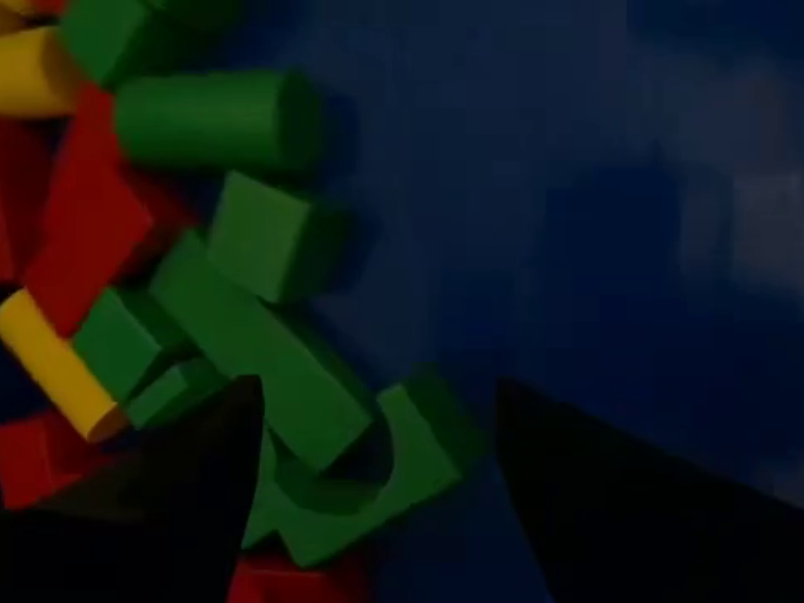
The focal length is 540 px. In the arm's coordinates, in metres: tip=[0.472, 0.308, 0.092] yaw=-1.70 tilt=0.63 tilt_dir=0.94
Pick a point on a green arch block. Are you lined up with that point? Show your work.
Green arch block: pixel (357, 486)
Spot straight below the gripper: (478, 360)
Offset right in the picture ≈ -0.034 m
Offset up in the picture ≈ -0.042 m
Picture right, in the arm's axes = (cos(yaw), sin(yaw)) = (cos(-1.70), sin(-1.70)) = (-0.129, -0.992)
Picture up, in the arm's axes = (-sin(yaw), cos(yaw)) = (0.992, -0.129)
Move = offset right × picture right + offset up × picture up = -0.034 × (-0.129, -0.992) + (-0.042) × (0.992, -0.129) = (-0.037, 0.039) m
New position = tip + move = (0.472, 0.308) + (-0.037, 0.039) = (0.435, 0.347) m
Distance to move = √((-0.037)² + 0.039²) = 0.054 m
Lined up (within 0.02 m)? 0.054 ≥ 0.02, so no
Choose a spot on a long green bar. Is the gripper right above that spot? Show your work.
Long green bar: pixel (257, 342)
Spot straight below the gripper: (478, 360)
Offset right in the picture ≈ -0.065 m
Offset up in the picture ≈ 0.004 m
Picture right, in the arm's axes = (cos(yaw), sin(yaw)) = (cos(-1.70), sin(-1.70)) = (-0.129, -0.992)
Picture up, in the arm's axes = (-sin(yaw), cos(yaw)) = (0.992, -0.129)
Move = offset right × picture right + offset up × picture up = -0.065 × (-0.129, -0.992) + 0.004 × (0.992, -0.129) = (0.012, 0.064) m
New position = tip + move = (0.472, 0.308) + (0.012, 0.064) = (0.484, 0.372) m
Distance to move = √(0.012² + 0.064²) = 0.065 m
Lined up (within 0.02 m)? 0.065 ≥ 0.02, so no
